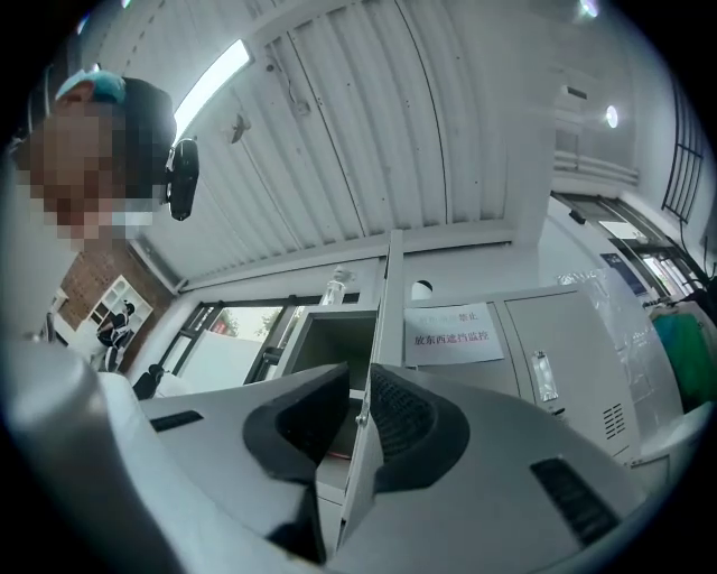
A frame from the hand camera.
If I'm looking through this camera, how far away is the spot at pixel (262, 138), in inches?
~39.4 inches.
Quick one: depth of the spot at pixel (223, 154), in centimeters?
~109.1 centimeters.
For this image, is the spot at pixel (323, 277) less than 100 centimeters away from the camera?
No.
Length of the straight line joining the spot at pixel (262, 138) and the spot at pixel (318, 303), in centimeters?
~157.8 centimeters.
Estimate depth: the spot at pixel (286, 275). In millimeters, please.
~1722 millimeters.
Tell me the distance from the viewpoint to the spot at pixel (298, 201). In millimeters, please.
~1374 millimeters.
